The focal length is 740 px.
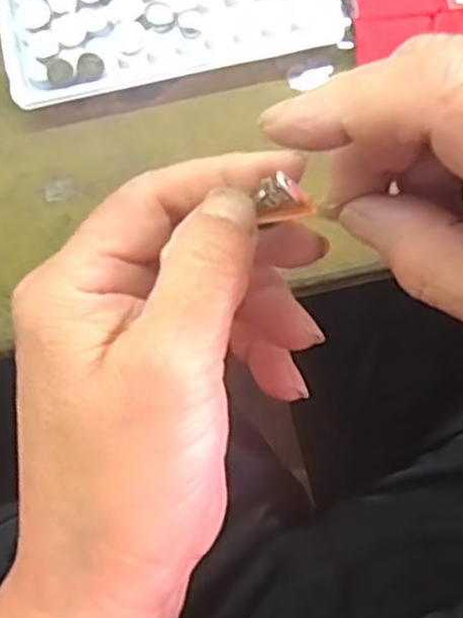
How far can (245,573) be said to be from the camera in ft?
1.16

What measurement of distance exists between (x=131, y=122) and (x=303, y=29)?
7.7 cm

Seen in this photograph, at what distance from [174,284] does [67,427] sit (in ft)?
0.14

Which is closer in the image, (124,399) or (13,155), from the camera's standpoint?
(124,399)

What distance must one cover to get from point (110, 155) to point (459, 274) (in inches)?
6.36

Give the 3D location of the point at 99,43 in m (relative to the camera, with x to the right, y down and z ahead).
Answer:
(-0.051, -0.102, 0.280)

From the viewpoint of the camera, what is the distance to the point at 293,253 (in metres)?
0.21

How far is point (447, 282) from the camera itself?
0.17 metres

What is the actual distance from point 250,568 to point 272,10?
24.9 centimetres

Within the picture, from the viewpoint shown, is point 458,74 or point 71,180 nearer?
point 458,74

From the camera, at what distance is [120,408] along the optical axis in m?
0.17

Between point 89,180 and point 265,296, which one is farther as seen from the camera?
point 89,180

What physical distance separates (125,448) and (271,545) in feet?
0.70

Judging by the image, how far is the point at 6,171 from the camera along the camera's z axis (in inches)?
11.28

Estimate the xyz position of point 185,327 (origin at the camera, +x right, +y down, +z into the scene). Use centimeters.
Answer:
(-1.1, 0.4, 17.7)

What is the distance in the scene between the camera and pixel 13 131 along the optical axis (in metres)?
0.29

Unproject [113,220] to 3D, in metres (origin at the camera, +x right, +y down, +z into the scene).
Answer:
(-0.031, -0.023, 0.194)

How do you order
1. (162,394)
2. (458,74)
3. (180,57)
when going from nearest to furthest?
(458,74)
(162,394)
(180,57)

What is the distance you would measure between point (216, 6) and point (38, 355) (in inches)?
6.70

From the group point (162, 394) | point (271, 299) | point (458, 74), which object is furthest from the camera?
point (271, 299)

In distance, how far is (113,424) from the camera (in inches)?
6.89

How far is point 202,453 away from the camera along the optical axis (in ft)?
0.61

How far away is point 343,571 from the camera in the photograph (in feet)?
1.13
